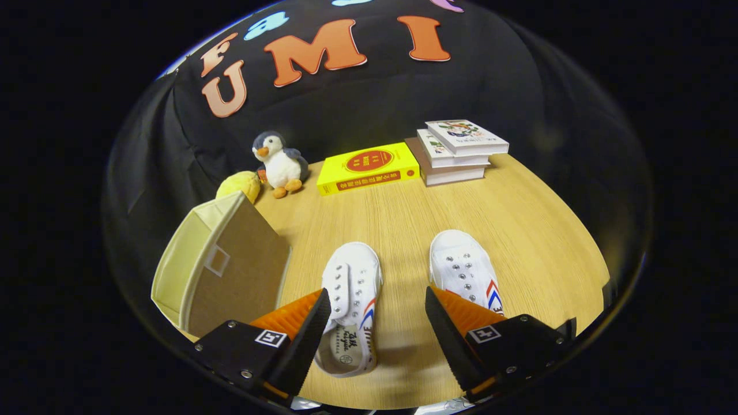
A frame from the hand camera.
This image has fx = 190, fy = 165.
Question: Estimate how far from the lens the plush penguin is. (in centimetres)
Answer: 48.1cm

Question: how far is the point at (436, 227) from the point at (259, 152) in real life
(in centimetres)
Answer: 50.7cm

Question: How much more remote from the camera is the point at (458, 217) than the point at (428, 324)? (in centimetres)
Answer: 13.6cm

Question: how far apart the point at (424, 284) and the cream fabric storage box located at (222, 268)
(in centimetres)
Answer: 27.7cm

